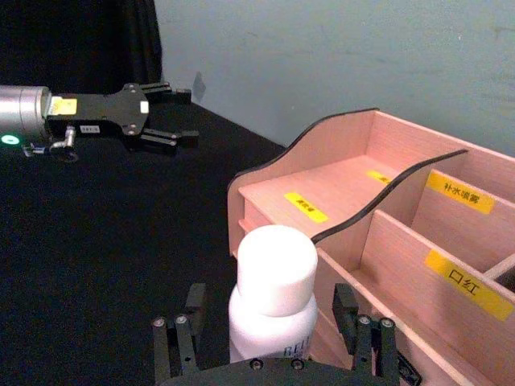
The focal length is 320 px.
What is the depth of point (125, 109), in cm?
33.6
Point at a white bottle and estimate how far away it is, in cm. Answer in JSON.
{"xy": [272, 305], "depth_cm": 13.2}
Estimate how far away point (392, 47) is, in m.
0.387
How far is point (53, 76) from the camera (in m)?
0.793
